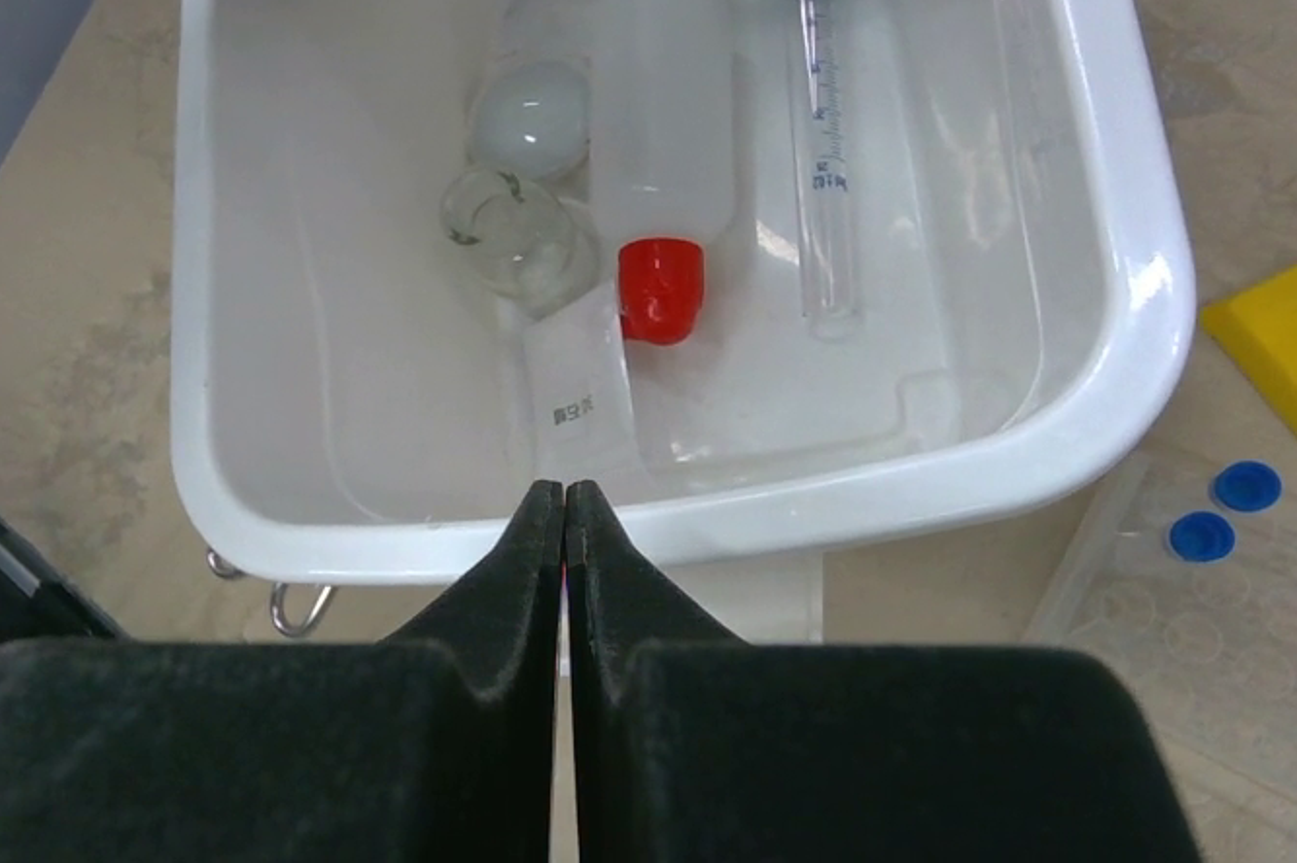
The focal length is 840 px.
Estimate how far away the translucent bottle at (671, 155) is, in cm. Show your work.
True size ~ 5.8 cm
Endpoints: (592, 155), (734, 155)
Apparent size = 734 - 592 = 142 px
Distance from the camera = focal length * true size / apparent size = 840 * 5.8 / 142 = 34.3 cm
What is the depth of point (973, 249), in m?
0.31
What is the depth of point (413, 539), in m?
0.19
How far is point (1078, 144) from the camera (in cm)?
16.1
